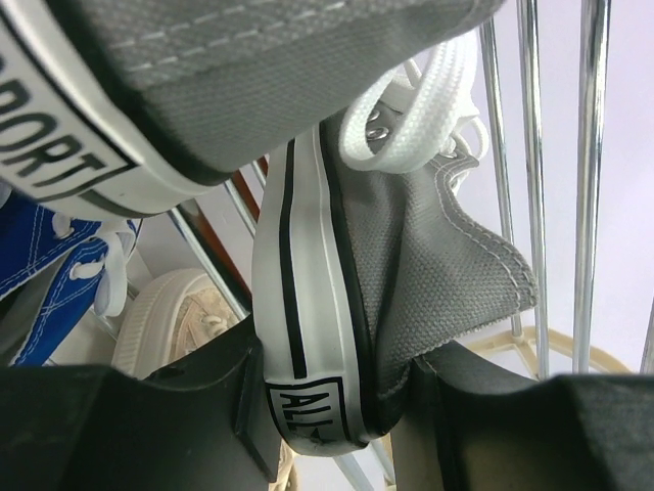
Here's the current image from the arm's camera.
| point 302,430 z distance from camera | 9.6cm |
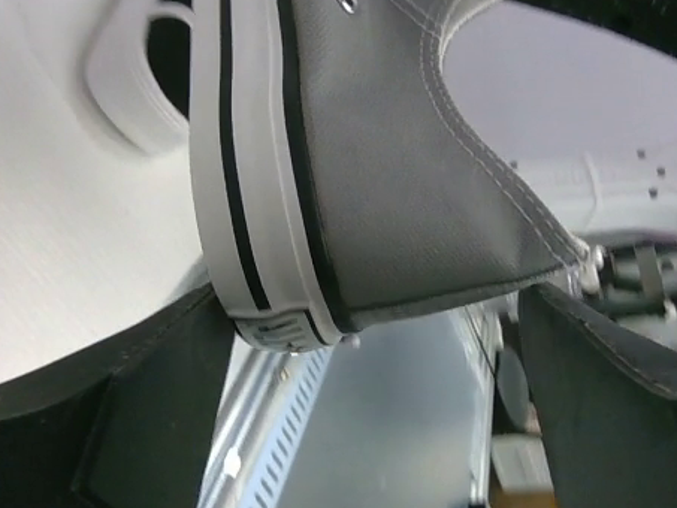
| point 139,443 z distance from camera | 9.6cm |
